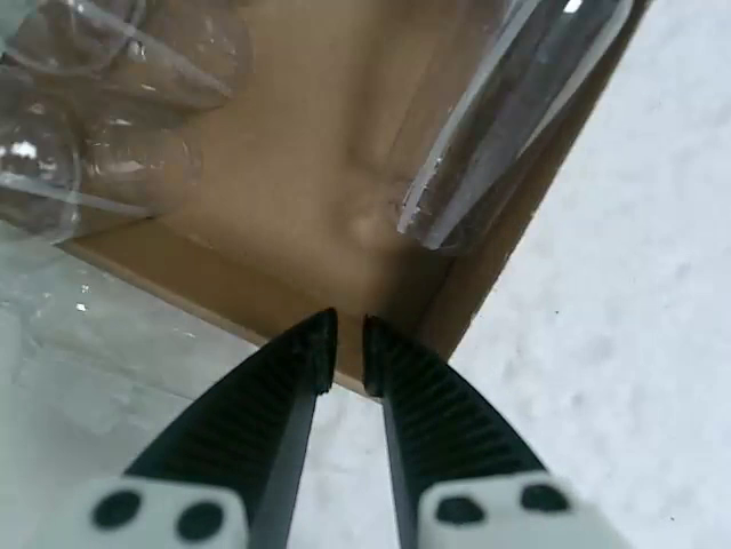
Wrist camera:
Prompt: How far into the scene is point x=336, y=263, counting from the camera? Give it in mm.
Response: Around 214 mm.

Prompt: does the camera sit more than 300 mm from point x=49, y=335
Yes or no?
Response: No

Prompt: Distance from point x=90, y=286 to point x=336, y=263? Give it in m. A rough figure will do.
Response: I get 0.10 m.

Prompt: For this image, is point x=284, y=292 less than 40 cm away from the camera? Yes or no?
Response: Yes

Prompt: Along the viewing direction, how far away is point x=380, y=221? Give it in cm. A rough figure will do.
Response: I'd say 21 cm.

